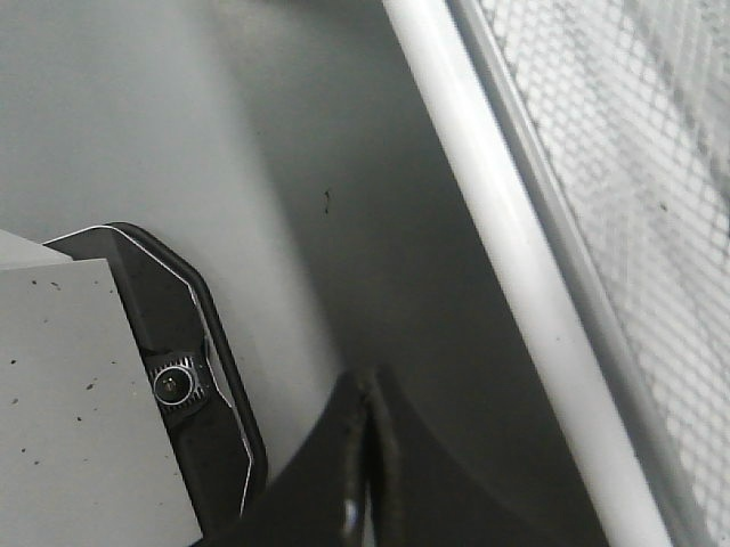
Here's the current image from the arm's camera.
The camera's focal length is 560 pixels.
<question>distance camera the spot at pixel 99,369
(in centimeters) Round it. Number only.</question>
<answer>65</answer>
<question>Which of the two, the spot at pixel 144,504 or the spot at pixel 664,417, is further from the camera?</question>
<answer>spot at pixel 144,504</answer>
<question>Is it the case that the spot at pixel 356,270 is closer to the camera than the spot at pixel 634,70?</question>
<answer>no</answer>
<question>How far is the spot at pixel 116,385 from me, looking through this camera? (in centimeters) Round it. Number only.</question>
<answer>67</answer>
<question>Measure the straight-line distance from the spot at pixel 576,392 to the spot at pixel 634,70. (in centimeters) Round it. Number only.</question>
<answer>13</answer>
<question>Could you estimate how far the spot at pixel 576,392 is from the camera? (in centimeters) Round it. Number only.</question>
<answer>20</answer>
